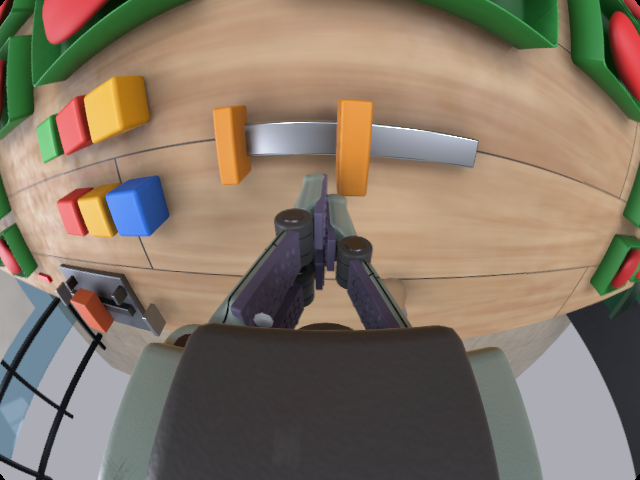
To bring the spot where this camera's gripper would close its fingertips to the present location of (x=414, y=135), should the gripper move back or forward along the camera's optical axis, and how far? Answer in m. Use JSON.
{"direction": "forward", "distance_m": 0.024}

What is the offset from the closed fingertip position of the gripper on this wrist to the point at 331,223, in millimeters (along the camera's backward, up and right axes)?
(21, -3, 2)

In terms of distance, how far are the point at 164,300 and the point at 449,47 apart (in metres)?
0.447

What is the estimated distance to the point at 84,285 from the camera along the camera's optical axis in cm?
28.0

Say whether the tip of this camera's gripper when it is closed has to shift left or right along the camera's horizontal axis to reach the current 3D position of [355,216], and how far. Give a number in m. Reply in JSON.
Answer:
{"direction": "right", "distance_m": 0.029}

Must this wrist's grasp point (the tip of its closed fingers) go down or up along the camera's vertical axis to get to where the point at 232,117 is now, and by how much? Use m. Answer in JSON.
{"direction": "up", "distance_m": 0.067}

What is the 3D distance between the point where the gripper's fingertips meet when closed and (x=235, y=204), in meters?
0.115

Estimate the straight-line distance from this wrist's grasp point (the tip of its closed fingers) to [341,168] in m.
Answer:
0.032

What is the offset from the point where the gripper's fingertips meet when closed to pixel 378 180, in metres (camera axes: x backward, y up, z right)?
(-0.064, 0.040, 0.047)

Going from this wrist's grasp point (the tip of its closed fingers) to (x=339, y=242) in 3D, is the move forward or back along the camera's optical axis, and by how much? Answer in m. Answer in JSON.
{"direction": "back", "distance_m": 0.034}

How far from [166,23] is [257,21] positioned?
8.6 cm

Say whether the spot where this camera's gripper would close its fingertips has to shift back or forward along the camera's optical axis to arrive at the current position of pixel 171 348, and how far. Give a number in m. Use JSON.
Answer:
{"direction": "back", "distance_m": 0.092}

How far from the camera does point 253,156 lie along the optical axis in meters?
0.186

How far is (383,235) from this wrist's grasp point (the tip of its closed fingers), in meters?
0.111

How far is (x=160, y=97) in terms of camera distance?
15.1 cm

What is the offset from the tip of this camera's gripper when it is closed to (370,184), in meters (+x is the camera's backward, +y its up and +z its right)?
(-0.066, 0.037, 0.040)

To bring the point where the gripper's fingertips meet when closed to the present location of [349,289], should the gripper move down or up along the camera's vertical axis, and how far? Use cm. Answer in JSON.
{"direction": "down", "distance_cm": 3.1}

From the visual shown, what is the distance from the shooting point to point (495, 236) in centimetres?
22.4

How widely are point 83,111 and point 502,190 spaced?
417 mm

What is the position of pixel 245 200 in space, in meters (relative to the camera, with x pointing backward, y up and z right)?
(-0.208, 0.036, -0.068)
